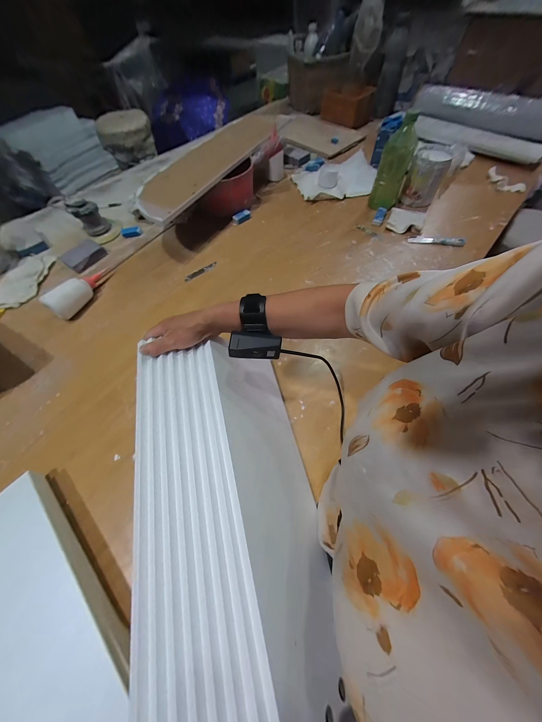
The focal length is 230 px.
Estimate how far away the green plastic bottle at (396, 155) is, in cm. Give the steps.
Edge pixels: (409, 111), (376, 210)
Real size ≈ 29.6 cm
Apparent size = √((409 − 376)² + (210 − 111)²) = 104 px
Distance from the camera = focal length × real size / apparent size = 230 × 29.6 / 104 = 65.5 cm
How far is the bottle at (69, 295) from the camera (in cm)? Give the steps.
Edge pixels: (106, 269), (58, 317)
Real size ≈ 16.6 cm
Apparent size = √((106 − 58)² + (317 − 269)²) = 68 px
Distance from the camera = focal length × real size / apparent size = 230 × 16.6 / 68 = 56.1 cm
